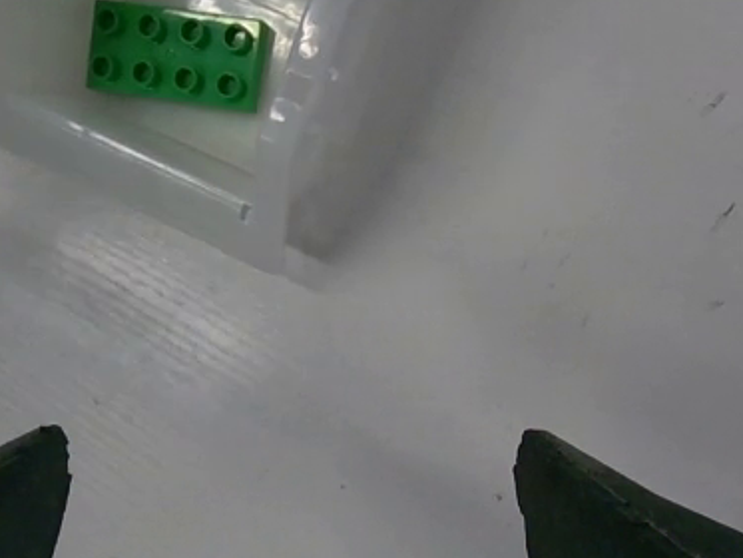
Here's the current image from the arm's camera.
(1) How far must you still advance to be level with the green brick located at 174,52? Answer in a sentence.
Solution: To be level with the green brick located at 174,52, the gripper must still advance 17.6 centimetres.
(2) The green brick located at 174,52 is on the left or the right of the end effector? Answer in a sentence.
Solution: The green brick located at 174,52 lies to the gripper's left.
